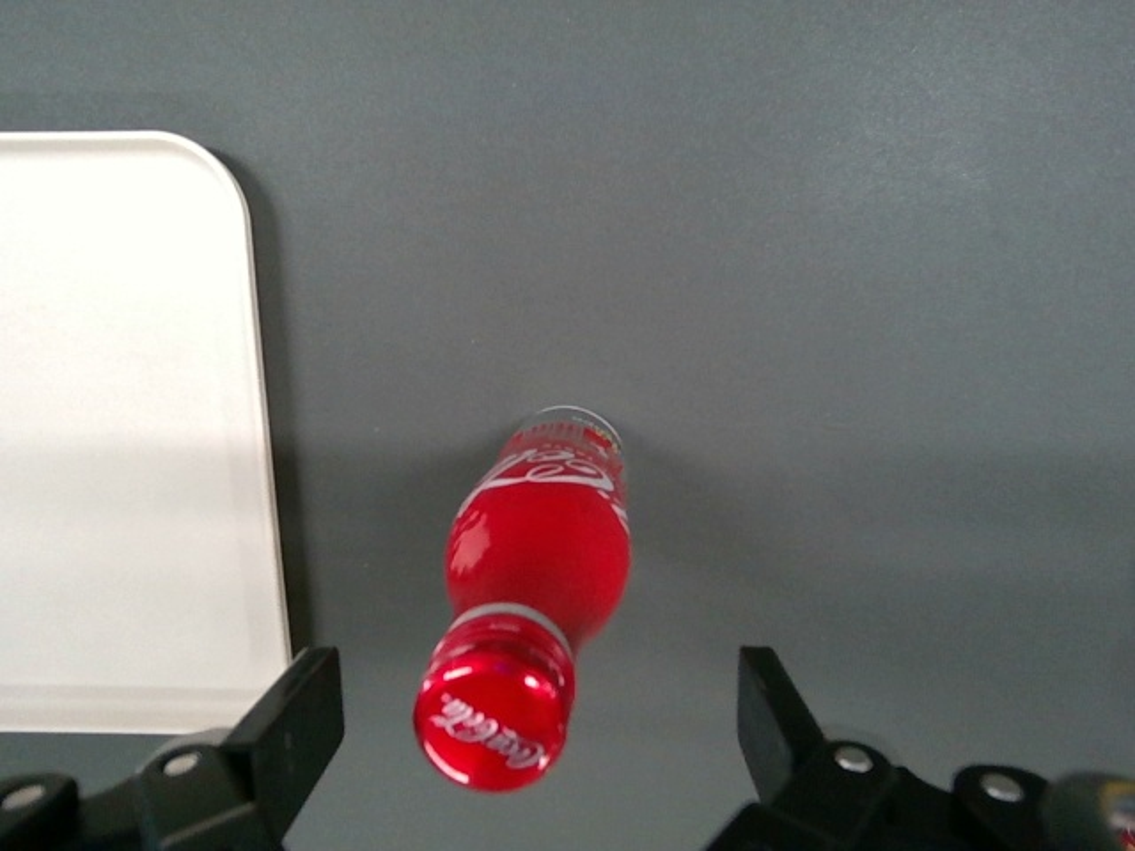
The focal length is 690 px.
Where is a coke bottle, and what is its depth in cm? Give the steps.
Location: (538, 554)
Edges: (445, 571), (601, 623)
Span in pixels = √((601 - 445)² + (623 - 571)²) = 164 px
Real span ≈ 4.3 cm
Distance from the camera = focal length · real span / span in pixels = 690 · 4.3 / 164 = 18.1 cm
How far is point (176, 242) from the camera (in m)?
0.285
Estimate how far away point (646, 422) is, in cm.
29.6
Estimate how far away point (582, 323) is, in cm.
28.9
